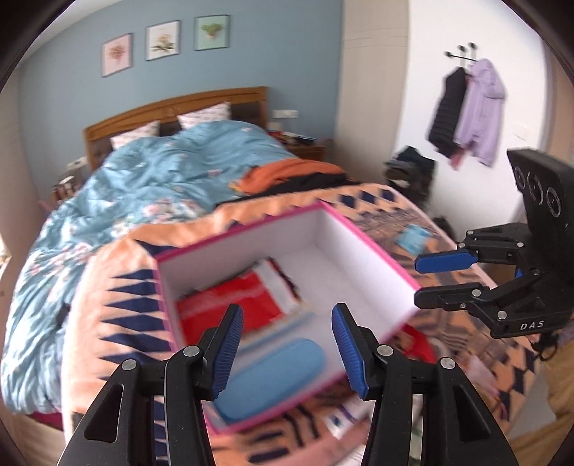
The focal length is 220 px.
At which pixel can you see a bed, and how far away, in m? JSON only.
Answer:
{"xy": [144, 171], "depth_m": 1.041}

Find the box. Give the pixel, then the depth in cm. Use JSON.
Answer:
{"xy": [373, 246], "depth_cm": 30.6}

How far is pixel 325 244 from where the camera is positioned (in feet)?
1.331

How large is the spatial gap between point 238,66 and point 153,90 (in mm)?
759

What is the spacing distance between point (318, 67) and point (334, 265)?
2.251m

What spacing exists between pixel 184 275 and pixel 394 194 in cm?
63.7

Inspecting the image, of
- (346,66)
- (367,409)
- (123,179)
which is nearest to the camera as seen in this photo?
(367,409)

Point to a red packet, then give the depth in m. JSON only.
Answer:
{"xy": [246, 293], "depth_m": 0.324}

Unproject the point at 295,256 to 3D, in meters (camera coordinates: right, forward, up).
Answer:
(0.013, 0.416, -0.008)

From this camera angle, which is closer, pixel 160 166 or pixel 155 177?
pixel 155 177

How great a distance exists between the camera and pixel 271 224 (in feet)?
1.133

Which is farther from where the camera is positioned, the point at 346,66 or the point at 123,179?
the point at 346,66

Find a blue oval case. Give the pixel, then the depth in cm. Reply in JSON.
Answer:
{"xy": [275, 379], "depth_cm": 23.2}

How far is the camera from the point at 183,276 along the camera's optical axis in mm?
312

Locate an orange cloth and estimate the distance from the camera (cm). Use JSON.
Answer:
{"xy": [119, 271], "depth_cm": 37.7}

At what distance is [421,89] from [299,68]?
1160 mm

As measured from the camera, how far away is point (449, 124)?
94.0 centimetres

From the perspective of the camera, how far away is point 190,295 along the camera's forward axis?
31.7 centimetres

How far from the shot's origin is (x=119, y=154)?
1196 millimetres

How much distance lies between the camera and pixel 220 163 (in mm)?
1076

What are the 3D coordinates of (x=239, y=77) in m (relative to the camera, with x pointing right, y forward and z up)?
(-0.430, 1.466, 1.535)

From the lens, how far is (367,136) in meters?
1.837
